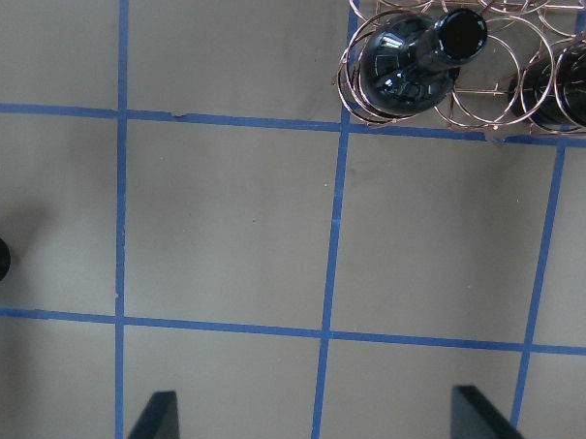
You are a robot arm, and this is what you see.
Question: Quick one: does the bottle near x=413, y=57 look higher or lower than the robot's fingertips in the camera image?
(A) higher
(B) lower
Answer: A

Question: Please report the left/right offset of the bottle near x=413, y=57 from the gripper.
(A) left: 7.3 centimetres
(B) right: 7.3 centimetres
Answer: B

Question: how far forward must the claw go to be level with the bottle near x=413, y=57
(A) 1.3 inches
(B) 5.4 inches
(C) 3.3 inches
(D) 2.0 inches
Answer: B

